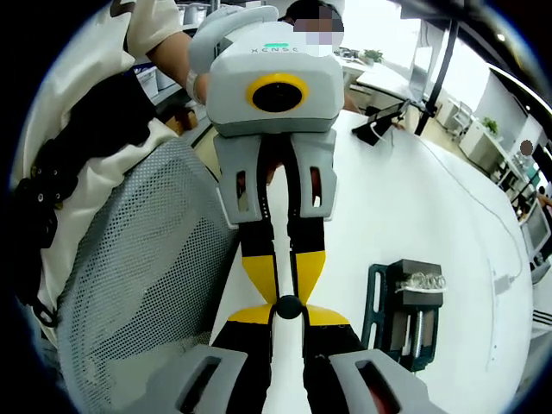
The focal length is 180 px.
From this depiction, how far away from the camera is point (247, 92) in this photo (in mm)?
66

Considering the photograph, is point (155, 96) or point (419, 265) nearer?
point (419, 265)

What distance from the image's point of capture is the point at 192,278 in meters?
0.207

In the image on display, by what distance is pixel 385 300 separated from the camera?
19.9cm

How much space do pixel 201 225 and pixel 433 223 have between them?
1.347ft

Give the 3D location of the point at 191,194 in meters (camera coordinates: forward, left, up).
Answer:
(0.197, 0.112, 0.029)

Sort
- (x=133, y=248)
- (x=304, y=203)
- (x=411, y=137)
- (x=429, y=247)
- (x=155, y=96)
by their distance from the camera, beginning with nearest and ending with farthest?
1. (x=304, y=203)
2. (x=133, y=248)
3. (x=429, y=247)
4. (x=411, y=137)
5. (x=155, y=96)

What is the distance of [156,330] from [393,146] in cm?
62.0

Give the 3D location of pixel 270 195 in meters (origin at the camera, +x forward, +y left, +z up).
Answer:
(0.294, 0.024, 0.037)

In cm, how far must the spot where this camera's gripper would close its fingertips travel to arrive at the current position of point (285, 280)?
9.8

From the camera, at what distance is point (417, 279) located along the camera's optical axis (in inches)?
6.86

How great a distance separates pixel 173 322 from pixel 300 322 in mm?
160

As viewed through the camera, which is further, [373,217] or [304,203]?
[373,217]

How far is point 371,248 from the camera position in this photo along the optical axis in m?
0.249

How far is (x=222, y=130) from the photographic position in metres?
0.097

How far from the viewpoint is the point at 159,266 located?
0.166 m

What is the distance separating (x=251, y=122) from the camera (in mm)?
87

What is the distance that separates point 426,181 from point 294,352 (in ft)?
1.481

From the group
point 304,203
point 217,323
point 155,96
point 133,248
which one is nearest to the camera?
point 304,203

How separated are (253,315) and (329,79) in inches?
4.78

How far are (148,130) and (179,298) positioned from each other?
0.666 feet

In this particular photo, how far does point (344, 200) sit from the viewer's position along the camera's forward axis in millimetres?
295

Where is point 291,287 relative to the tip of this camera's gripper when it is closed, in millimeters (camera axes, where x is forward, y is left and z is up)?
(92, -4, -25)

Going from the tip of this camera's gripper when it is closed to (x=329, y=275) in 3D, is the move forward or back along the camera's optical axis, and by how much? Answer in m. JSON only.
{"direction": "forward", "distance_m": 0.101}

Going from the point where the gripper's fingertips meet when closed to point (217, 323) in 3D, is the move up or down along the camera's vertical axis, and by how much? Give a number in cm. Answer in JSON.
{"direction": "down", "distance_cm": 6.8}

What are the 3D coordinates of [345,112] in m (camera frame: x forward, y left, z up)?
(0.496, -0.193, 0.341)

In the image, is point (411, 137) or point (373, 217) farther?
point (411, 137)
